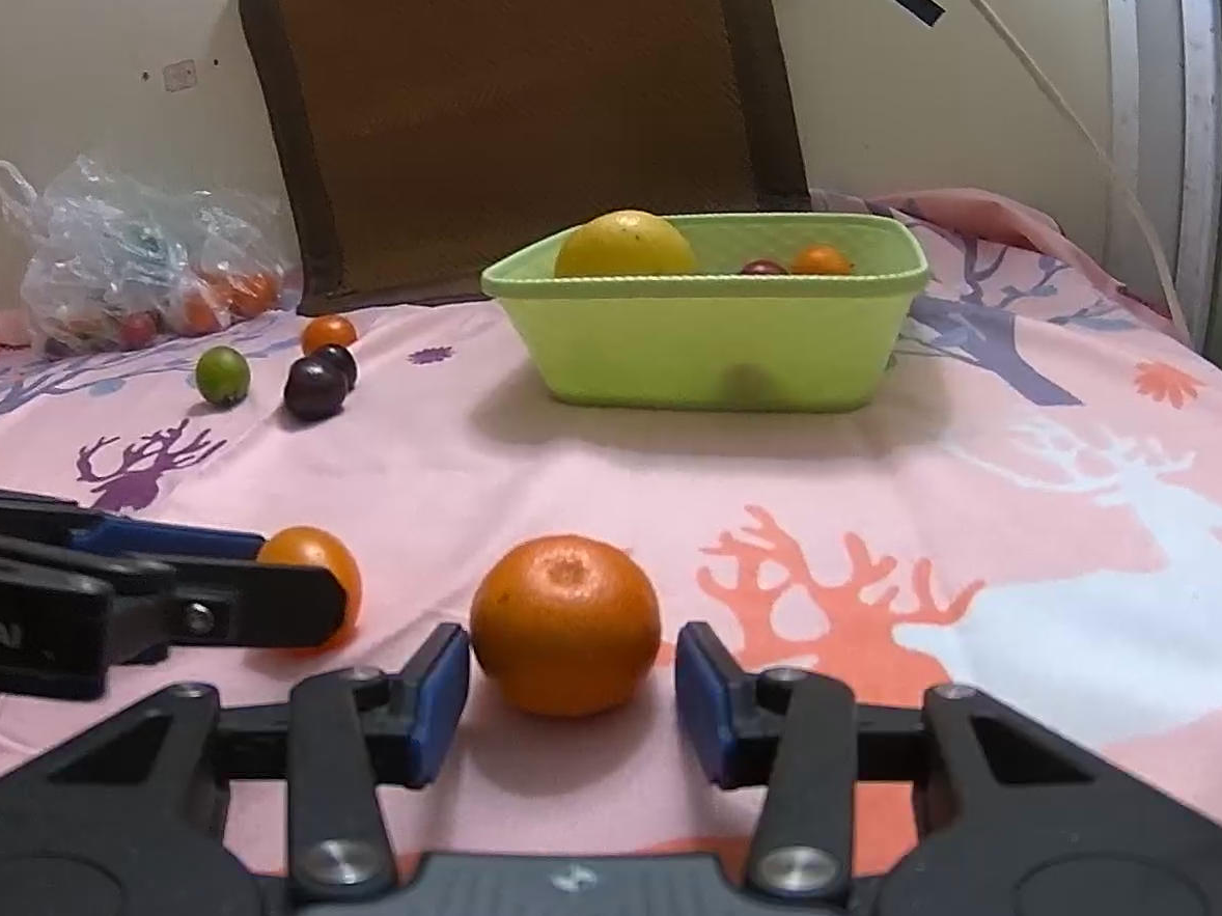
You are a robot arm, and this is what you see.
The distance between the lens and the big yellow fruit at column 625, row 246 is 13 inches.
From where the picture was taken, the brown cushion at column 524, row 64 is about 20 inches away.
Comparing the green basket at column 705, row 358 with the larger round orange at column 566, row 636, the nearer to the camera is the larger round orange.
